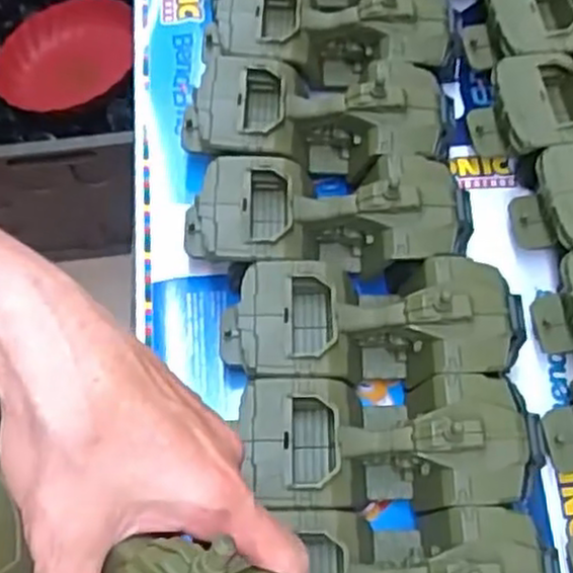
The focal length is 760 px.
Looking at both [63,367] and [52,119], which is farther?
[52,119]

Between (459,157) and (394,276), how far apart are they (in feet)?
0.44

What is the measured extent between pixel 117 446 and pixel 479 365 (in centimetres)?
29.1

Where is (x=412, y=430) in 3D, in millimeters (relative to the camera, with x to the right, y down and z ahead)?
(75, 86, 444)

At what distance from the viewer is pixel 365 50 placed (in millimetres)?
580

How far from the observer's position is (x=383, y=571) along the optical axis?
0.42 m

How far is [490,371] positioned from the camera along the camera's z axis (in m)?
0.47

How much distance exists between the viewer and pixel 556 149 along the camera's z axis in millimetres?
522

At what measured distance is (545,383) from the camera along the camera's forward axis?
0.52m

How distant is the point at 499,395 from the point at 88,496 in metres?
0.30

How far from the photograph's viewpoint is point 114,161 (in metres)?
1.06

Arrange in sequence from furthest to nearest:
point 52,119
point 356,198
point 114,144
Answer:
point 52,119 > point 114,144 > point 356,198

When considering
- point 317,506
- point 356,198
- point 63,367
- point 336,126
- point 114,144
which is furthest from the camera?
point 114,144

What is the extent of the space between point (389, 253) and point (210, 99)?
0.17m

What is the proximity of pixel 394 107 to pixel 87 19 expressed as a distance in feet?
2.91

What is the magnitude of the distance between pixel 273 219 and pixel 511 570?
10.72 inches

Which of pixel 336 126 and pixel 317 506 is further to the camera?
pixel 336 126

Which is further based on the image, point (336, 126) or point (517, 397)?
point (336, 126)

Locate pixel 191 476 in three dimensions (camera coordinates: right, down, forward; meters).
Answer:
(-0.030, 0.061, 0.240)

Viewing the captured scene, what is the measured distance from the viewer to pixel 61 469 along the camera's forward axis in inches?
8.85

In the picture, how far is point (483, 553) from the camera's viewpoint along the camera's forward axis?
16.21 inches

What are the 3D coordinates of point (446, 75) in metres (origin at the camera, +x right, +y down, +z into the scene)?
(0.122, -0.159, 0.574)

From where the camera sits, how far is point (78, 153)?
1.06 metres
